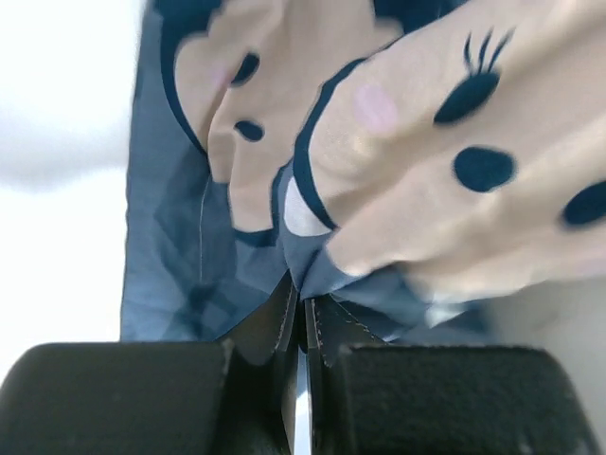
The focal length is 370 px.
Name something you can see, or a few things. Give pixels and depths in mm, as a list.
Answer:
- blue cloth (180, 246): 186 mm

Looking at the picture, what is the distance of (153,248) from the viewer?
0.613 ft

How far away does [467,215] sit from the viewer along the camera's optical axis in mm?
121

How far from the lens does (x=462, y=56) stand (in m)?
0.115

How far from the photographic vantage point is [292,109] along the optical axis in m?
0.151

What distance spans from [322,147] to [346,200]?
0.82 inches

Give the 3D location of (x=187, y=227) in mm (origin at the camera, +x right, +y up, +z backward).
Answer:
(-56, 3, -183)

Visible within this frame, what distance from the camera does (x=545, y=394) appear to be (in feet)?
0.099

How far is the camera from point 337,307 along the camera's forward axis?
0.101 meters

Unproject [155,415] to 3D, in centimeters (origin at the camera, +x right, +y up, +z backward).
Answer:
(-1.2, -1.5, -3.0)

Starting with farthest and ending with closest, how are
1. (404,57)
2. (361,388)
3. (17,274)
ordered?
1. (17,274)
2. (404,57)
3. (361,388)

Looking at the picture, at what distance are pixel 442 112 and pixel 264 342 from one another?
0.093m

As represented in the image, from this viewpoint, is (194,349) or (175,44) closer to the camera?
(194,349)

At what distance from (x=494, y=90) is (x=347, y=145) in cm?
5.0

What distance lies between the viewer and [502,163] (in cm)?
12.0

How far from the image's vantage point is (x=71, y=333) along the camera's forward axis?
20.1 centimetres

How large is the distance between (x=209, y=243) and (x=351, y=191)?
0.266 feet

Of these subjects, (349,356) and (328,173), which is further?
(328,173)
